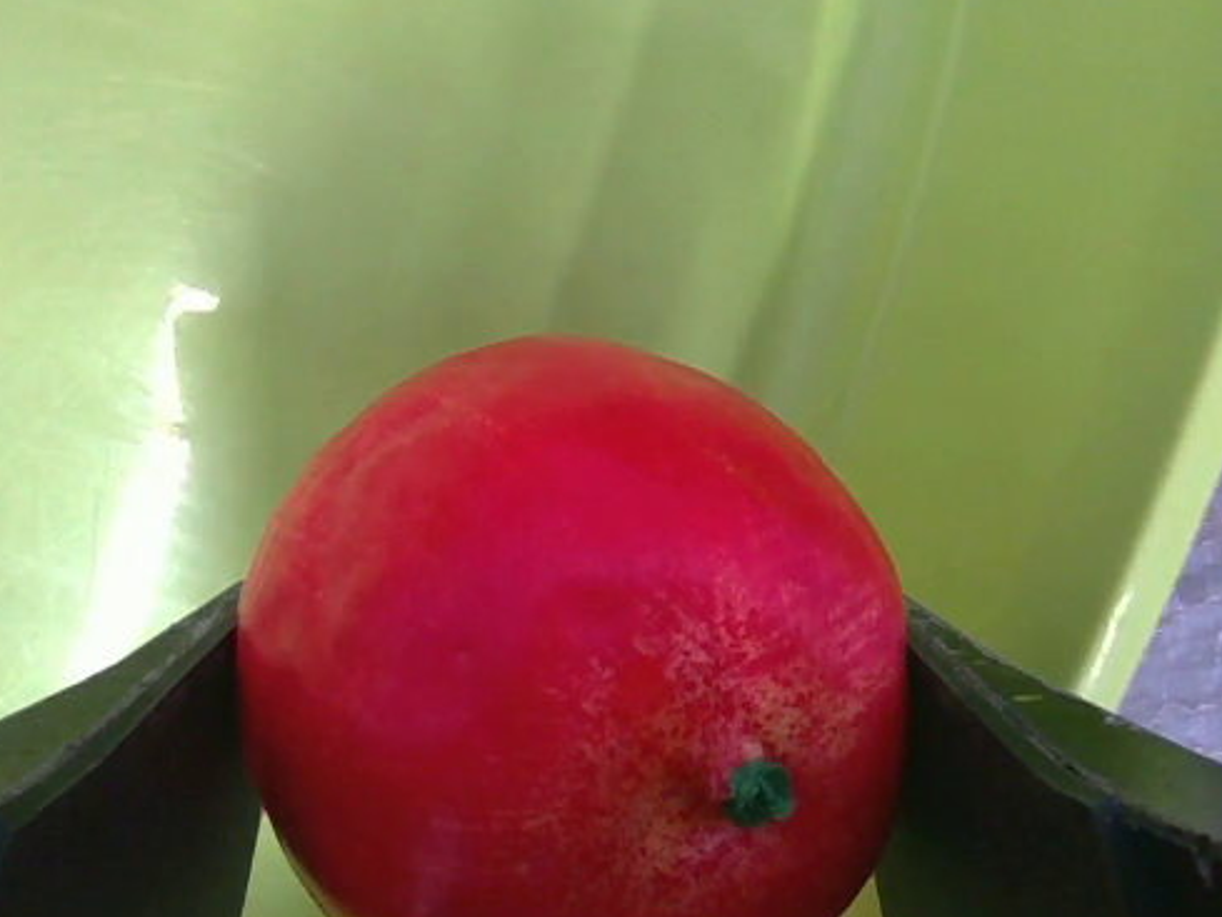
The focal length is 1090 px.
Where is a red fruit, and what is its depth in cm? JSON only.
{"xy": [573, 623], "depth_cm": 9.7}
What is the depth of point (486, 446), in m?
0.106
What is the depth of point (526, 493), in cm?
10.2
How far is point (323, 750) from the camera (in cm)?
10.2
